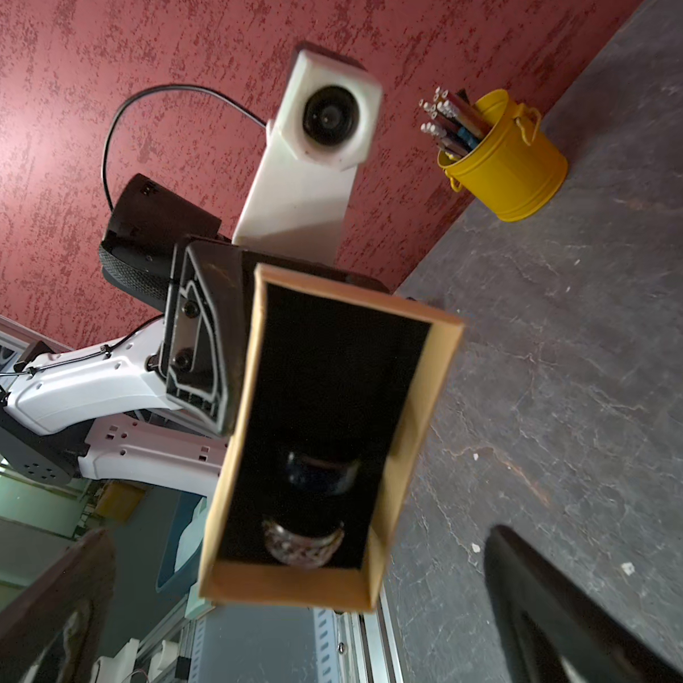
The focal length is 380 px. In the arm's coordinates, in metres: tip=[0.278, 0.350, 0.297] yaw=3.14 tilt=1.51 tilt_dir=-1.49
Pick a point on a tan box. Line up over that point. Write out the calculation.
Tan box: at (221, 577)
Where the gripper would land: (344, 574)
Error right in the picture ≈ -0.016 m
Error up in the picture ≈ -0.002 m
Picture right, in the arm's axes = (cos(yaw), sin(yaw)) = (cos(3.14), sin(3.14)) = (-1.000, 0.002)
Picture up, in the arm's axes = (-sin(yaw), cos(yaw)) = (-0.002, -1.000)
Move = error right × picture right + error up × picture up = -0.016 × (-1.000, 0.002) + (-0.002) × (-0.002, -1.000) = (0.016, 0.002) m
Goal = tip + move = (0.278, 0.350) + (0.016, 0.002) = (0.294, 0.352) m
Length of the move = √(0.016² + 0.002²) = 0.016 m
Lined up before the move (within 0.02 m)? 0.016 < 0.02, so yes
